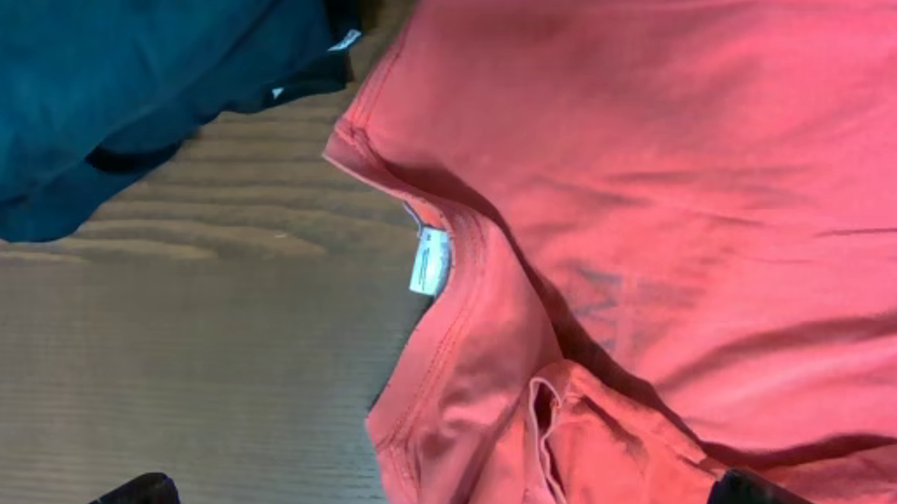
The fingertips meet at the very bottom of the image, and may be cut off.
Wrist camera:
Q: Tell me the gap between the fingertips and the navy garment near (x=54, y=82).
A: 18.4 centimetres.
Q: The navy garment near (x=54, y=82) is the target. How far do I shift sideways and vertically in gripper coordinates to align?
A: Left by 12.6 centimetres / up by 5.6 centimetres.
